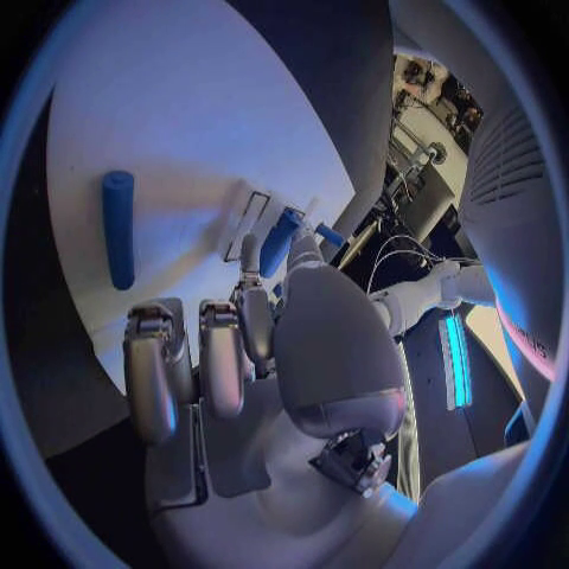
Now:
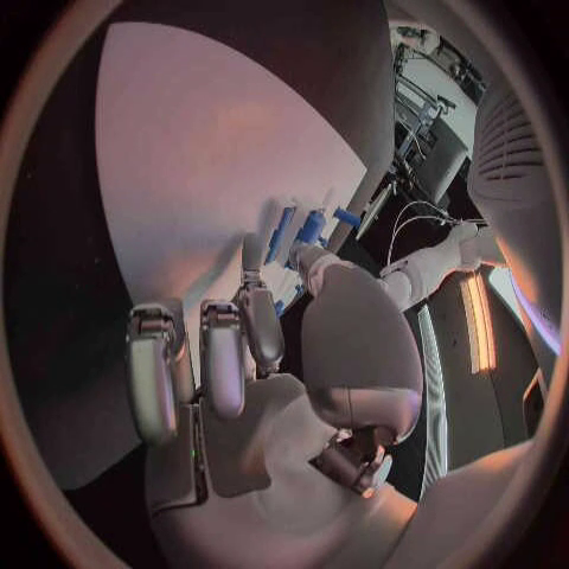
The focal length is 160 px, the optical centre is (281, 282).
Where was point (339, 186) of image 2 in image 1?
[325, 199]
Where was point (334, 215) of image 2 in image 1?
[317, 230]
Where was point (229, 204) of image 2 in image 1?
[188, 168]
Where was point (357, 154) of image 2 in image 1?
[347, 170]
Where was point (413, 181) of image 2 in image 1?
[398, 219]
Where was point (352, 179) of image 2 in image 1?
[340, 199]
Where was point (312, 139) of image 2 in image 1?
[298, 127]
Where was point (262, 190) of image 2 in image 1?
[232, 165]
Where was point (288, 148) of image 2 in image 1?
[269, 126]
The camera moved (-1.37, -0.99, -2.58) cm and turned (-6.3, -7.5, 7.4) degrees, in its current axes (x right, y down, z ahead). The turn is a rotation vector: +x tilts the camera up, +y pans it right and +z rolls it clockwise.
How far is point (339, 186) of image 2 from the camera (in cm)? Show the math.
Same point in image 1: (325, 199)
Lens distortion: too large to triangulate
Depth by eye ≈ 22.1 cm
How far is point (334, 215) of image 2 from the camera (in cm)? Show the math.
Same point in image 1: (317, 230)
Lens distortion: too large to triangulate
Depth by eye ≈ 26.0 cm
